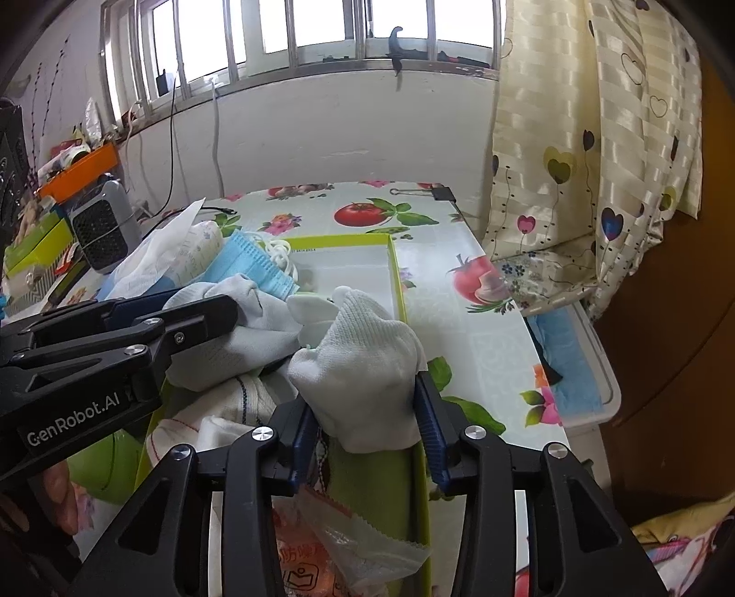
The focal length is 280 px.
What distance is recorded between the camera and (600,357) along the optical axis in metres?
0.516

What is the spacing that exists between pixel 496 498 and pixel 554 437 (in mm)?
126

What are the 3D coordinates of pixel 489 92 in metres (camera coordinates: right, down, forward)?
(0.252, -0.436, 0.405)

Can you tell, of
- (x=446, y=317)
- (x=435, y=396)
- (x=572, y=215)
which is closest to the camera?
(x=435, y=396)

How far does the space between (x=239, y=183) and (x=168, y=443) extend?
636 mm

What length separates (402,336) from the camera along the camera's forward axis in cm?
10.3

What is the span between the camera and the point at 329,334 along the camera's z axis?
0.098 metres

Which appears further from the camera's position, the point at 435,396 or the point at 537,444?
the point at 537,444

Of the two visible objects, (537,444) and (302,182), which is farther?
(302,182)

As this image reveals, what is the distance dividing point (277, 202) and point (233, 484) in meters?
0.408

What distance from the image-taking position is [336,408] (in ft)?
0.296

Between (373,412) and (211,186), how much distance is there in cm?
71.0

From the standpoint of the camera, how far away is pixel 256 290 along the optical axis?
13.1 cm

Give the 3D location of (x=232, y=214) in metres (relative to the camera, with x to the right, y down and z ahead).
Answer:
(-0.200, -0.143, 0.378)

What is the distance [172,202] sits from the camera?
0.606 m

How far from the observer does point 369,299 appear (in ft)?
0.355

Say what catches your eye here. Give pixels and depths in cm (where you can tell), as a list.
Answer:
- white knit sock (363, 363): 9.2 cm
- orange-printed plastic packet (322, 551)
- green-rimmed white box (393, 276)
- plastic bin (574, 368): 50.0 cm

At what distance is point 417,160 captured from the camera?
0.535 m
